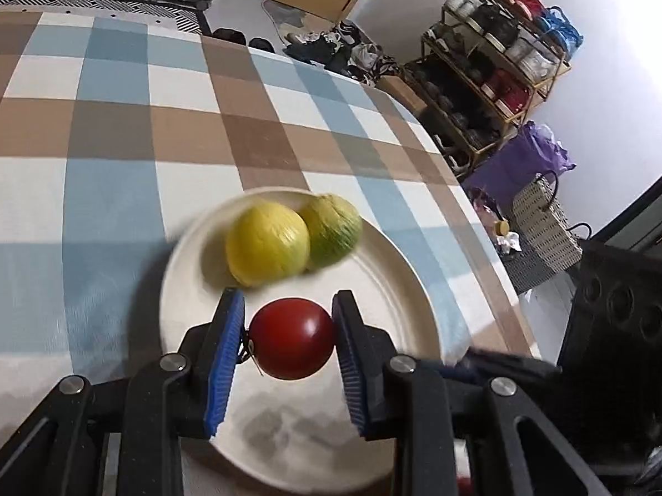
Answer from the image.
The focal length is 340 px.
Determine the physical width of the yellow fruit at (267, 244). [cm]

From the image, the width of the yellow fruit at (267, 244) is estimated at 5.5 cm.

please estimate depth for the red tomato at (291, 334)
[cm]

Seen from the camera, the red tomato at (291, 334) lies at a depth of 10.4 cm.

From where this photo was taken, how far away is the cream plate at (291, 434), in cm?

From the lens, the cream plate at (291, 434) is about 18.7 cm away.

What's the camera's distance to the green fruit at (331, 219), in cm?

The green fruit at (331, 219) sits 24.8 cm from the camera.

